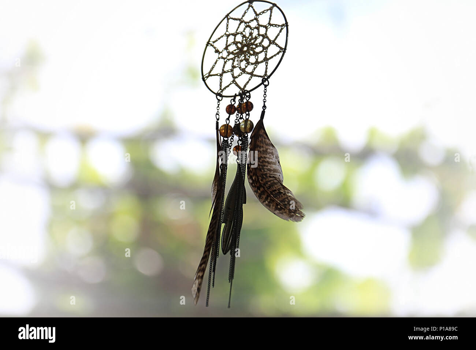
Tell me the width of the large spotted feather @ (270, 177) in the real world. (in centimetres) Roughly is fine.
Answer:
~2 centimeters.
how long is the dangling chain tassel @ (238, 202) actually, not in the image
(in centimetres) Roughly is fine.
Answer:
~14 centimeters.
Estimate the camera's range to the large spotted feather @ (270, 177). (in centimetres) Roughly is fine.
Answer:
~36 centimeters.
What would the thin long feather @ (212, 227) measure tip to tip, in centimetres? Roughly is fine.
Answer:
~11 centimeters.
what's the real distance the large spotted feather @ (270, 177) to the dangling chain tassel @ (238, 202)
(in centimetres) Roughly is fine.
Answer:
~3 centimeters.
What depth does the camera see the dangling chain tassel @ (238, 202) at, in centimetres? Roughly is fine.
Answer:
~36 centimeters.
